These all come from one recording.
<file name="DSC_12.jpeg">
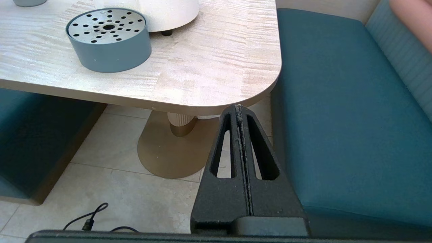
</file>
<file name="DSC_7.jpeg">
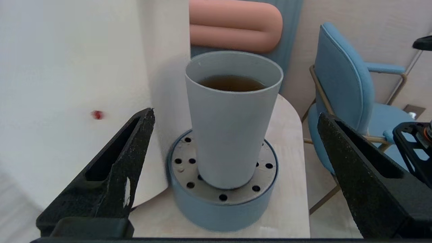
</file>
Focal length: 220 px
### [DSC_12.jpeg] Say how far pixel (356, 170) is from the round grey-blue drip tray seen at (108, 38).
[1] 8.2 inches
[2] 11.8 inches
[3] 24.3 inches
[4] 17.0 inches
3

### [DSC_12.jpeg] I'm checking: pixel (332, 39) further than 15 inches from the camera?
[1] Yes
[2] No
1

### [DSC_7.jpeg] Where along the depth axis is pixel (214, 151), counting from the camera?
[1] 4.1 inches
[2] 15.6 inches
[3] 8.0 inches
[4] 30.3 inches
3

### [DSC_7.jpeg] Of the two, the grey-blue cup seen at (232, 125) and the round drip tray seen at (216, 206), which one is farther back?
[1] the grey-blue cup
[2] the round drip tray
2

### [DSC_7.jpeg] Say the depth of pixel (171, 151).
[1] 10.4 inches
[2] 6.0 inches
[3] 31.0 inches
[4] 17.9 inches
1

